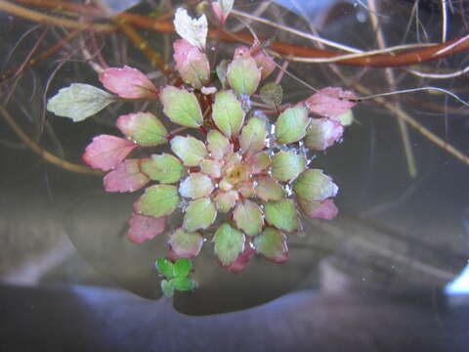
Please estimate the real-world length of the green leaf at [79, 102], taking its longest visible dimension. (in centimetres) Just the number.

1.9

Looking at the small green seedling, how wide is it in centimetres? Just the number.

1.2

how long is the pink leaf at [128, 83]
(in centimetres) Just the number.

1.6

